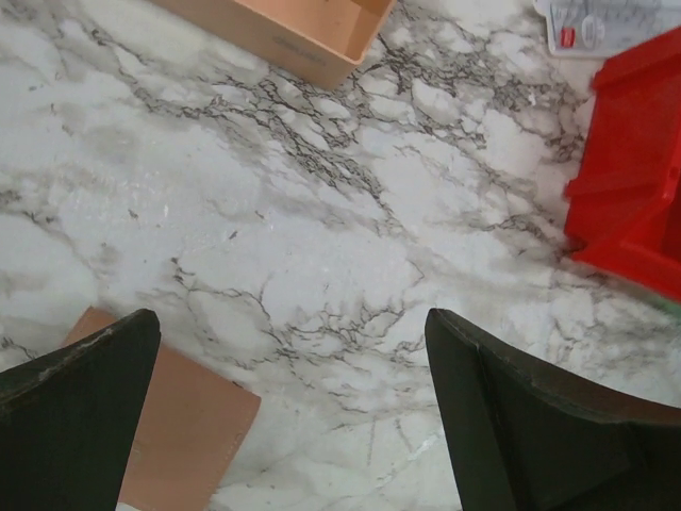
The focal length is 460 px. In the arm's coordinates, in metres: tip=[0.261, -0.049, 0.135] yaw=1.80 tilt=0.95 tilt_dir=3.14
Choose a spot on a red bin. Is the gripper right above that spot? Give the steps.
Red bin: pixel (661, 89)
Spot straight below the gripper: (234, 302)
Error right in the picture ≈ 0.272 m
Error up in the picture ≈ 0.140 m
Picture right, in the arm's axes = (cos(yaw), sin(yaw)) = (cos(1.80), sin(1.80)) = (-0.227, 0.974)
Picture up, in the arm's axes = (-sin(yaw), cos(yaw)) = (-0.974, -0.227)
Move = error right × picture right + error up × picture up = 0.272 × (-0.227, 0.974) + 0.140 × (-0.974, -0.227) = (-0.198, 0.233) m
New position = tip + move = (0.261, -0.049) + (-0.198, 0.233) = (0.063, 0.184) m
Distance to move = √((-0.198)² + 0.233²) = 0.306 m
Lined up (within 0.02 m)? 0.306 ≥ 0.02, so no
